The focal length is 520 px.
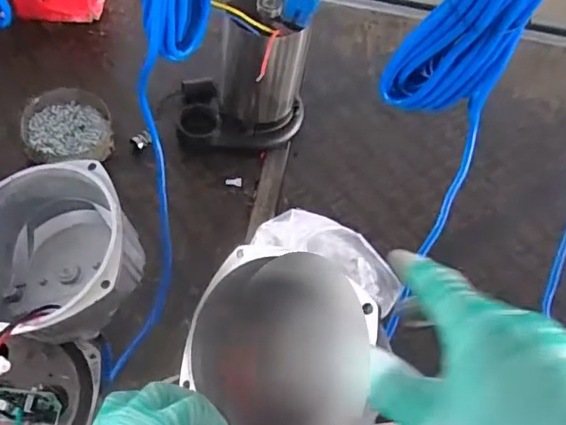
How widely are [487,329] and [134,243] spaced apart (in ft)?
0.859

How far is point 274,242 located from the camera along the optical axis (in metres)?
0.666

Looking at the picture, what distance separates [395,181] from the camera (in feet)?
2.665

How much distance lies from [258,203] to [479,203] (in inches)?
13.89

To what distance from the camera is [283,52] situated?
751 millimetres

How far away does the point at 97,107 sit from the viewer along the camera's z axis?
828 mm

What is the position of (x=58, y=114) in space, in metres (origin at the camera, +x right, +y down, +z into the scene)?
(-0.363, -0.158, 0.820)

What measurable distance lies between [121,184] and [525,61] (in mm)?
791

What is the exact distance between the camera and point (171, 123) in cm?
82.7

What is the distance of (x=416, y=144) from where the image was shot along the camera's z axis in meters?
0.902

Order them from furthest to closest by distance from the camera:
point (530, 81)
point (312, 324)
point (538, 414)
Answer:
point (530, 81) > point (312, 324) > point (538, 414)

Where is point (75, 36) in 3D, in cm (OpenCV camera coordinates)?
(-38.6, -32.5, 95.5)

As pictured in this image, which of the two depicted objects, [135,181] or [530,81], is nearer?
[135,181]

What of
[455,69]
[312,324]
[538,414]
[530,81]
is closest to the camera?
[538,414]

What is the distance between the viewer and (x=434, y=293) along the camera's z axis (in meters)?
0.286

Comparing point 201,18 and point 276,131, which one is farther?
point 276,131

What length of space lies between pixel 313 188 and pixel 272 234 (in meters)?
0.155

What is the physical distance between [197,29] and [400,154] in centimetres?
44.8

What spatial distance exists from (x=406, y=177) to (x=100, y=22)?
65.5 centimetres

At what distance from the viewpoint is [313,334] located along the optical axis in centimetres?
38.4

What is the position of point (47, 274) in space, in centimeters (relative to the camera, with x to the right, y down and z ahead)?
(-19.8, 5.1, 41.7)

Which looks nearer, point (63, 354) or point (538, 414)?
point (538, 414)

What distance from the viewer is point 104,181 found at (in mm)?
377
